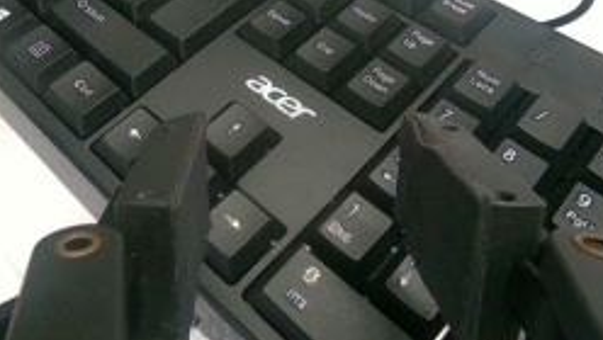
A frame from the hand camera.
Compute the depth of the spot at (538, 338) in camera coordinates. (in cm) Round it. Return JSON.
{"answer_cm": 7}

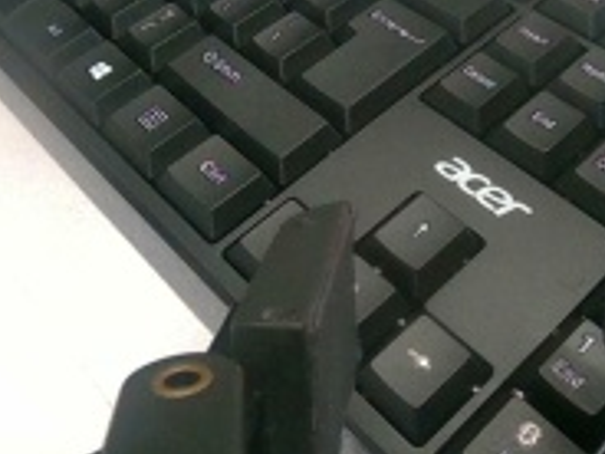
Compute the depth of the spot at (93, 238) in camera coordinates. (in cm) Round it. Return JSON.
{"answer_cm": 18}

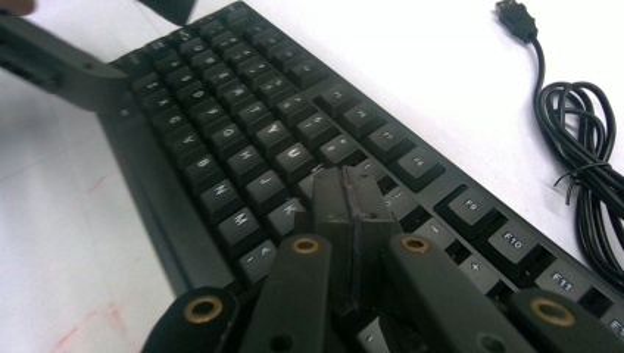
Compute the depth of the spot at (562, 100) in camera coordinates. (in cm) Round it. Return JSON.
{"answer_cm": 17}

